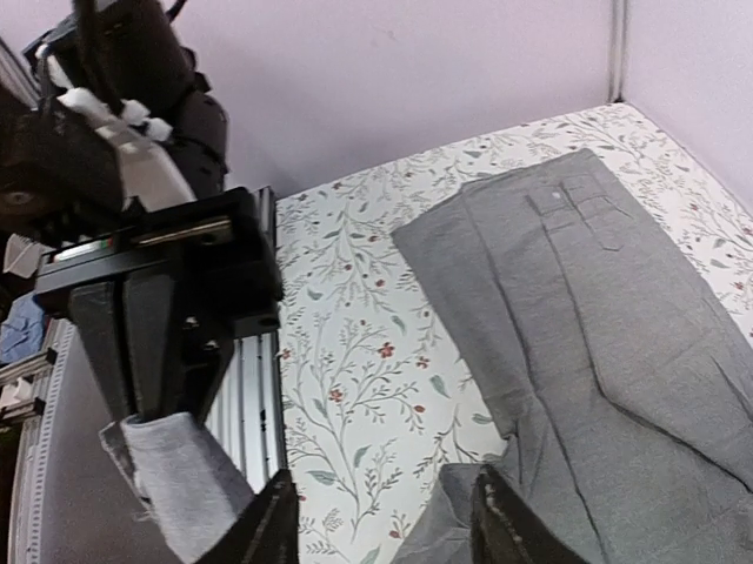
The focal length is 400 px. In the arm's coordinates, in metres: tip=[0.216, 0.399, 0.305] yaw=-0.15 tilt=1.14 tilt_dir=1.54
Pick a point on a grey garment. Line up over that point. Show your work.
Grey garment: pixel (602, 351)
Going straight down, the gripper lands at: (466, 532)
Gap right in the image: about 0.165 m
Gap up in the image: about 0.156 m
Image right, in the arm's axes = (cos(yaw), sin(yaw)) = (cos(-0.15), sin(-0.15)) = (0.989, -0.149)
Image up, in the arm's axes = (-sin(yaw), cos(yaw)) = (0.149, 0.989)
Move = gap right * image right + gap up * image up = 0.165 * (0.989, -0.149) + 0.156 * (0.149, 0.989) = (0.186, 0.130) m
New position = tip + move = (0.216, 0.399) + (0.186, 0.130) = (0.402, 0.529) m
Length of the move = sqrt(0.186^2 + 0.130^2) = 0.227 m
Lined up before the move (within 0.02 m)? 0.227 >= 0.02, so no
